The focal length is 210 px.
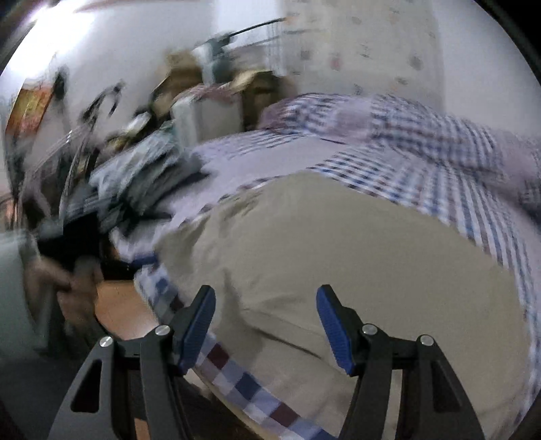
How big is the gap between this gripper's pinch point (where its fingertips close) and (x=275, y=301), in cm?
9.0

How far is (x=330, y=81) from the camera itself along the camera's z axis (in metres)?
1.131

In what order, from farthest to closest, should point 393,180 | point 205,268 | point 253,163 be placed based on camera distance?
point 253,163, point 393,180, point 205,268

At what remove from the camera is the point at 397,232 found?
28.4 centimetres

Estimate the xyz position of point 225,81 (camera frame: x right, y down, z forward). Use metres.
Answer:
(-0.319, -1.158, 1.233)

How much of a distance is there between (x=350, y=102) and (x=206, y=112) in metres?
0.862

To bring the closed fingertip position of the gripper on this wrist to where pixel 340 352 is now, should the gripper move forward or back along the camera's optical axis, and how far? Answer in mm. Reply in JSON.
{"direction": "back", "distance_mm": 58}

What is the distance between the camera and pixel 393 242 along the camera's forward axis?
0.875 ft

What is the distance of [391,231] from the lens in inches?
11.26

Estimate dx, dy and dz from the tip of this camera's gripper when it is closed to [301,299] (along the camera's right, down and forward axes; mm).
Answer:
(35, 32, 82)

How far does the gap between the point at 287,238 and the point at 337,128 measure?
781 mm

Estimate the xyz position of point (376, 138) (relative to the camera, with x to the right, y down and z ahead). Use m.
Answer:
(0.474, -0.413, 0.739)

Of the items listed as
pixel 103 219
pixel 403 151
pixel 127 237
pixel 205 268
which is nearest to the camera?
pixel 103 219

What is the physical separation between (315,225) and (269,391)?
22.7 cm

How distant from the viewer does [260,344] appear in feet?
0.608

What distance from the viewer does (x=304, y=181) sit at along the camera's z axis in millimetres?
400

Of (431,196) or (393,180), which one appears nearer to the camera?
(431,196)

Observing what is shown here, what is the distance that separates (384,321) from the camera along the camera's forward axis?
6.97 inches

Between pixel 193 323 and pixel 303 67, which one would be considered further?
pixel 303 67

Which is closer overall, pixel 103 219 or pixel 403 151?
pixel 103 219

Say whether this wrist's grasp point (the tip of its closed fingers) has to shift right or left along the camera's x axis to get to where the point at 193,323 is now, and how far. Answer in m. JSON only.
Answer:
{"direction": "left", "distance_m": 0.034}

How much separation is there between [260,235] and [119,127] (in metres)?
1.807

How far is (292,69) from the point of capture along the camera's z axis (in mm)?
1245

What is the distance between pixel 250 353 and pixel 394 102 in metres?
1.089

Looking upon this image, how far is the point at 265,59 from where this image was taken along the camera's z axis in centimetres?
129.0

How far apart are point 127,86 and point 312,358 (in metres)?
2.100

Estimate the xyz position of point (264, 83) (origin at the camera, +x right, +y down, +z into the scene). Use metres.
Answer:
(-0.017, -1.143, 1.263)
